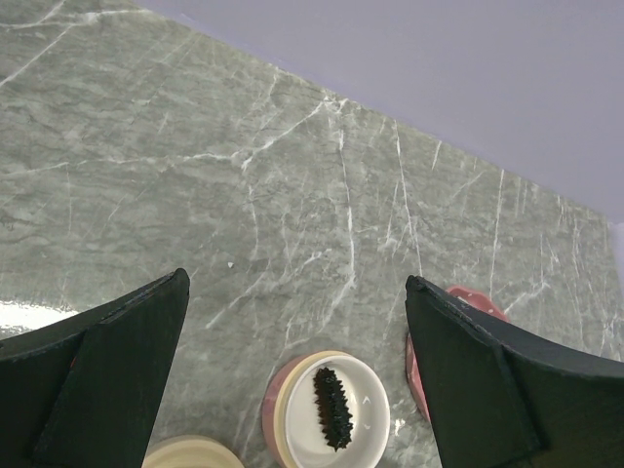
Depth reading at the spot at (x=500, y=17)? Roughly is fine. Don't use digits. -> four hundred eighteen millimetres
camera to the spot at (x=580, y=123) distance pls
Roughly is fine. Don't use digits. -> five hundred sixty-three millimetres
What distance separates the spot at (x=149, y=403) from the camera? Roughly is fine. Don't use digits. -> one hundred sixteen millimetres
Estimate the camera's range to the spot at (x=61, y=274). Roughly is fine. Don't use digits. -> three hundred eighteen millimetres
